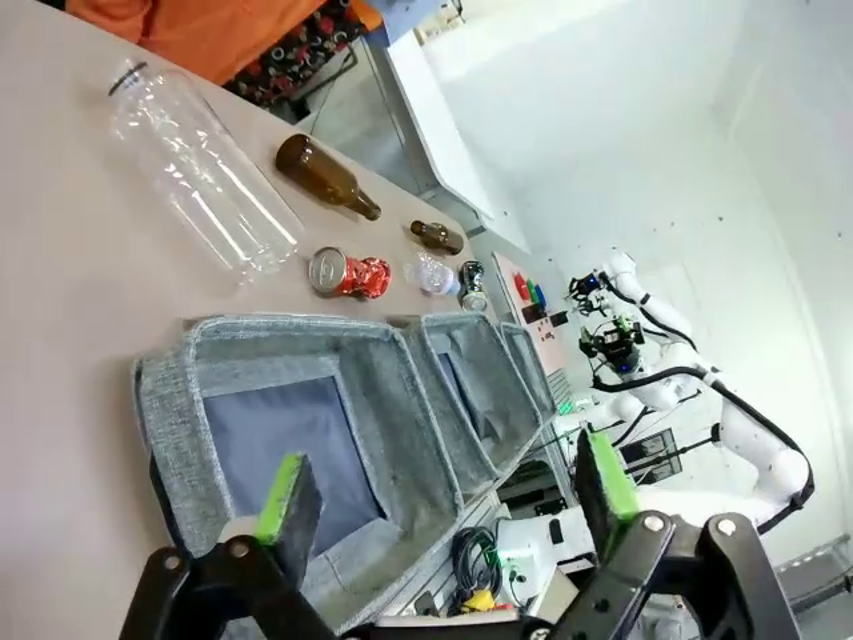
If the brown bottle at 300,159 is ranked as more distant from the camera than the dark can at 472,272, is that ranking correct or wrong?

wrong

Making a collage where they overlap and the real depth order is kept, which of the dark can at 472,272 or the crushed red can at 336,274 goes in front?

the crushed red can

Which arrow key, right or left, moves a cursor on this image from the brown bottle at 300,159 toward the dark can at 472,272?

right

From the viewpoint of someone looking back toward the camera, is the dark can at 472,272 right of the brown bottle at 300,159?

no

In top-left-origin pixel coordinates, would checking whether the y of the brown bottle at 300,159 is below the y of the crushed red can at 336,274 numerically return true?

yes

